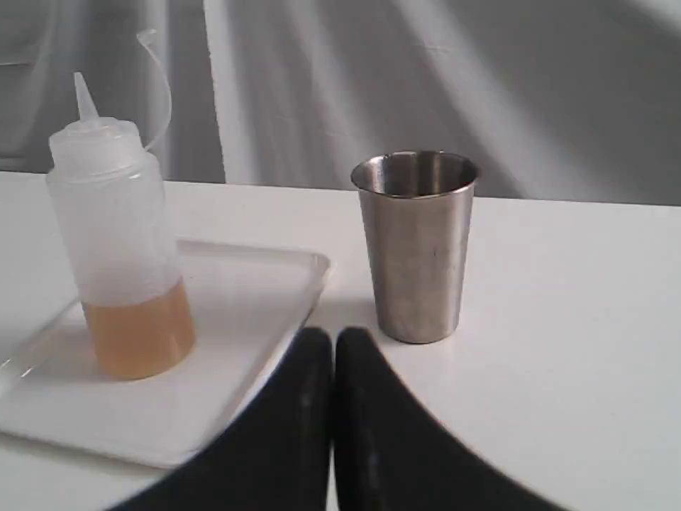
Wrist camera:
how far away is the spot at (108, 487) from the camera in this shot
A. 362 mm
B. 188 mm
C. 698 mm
A
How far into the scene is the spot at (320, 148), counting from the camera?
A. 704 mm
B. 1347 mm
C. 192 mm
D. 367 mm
B
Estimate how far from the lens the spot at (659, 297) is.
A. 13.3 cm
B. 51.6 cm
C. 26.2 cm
B
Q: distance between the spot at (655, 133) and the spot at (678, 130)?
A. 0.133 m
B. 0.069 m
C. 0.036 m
C
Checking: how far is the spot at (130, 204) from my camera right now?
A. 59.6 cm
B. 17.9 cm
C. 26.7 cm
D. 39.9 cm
D
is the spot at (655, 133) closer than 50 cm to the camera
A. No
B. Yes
A
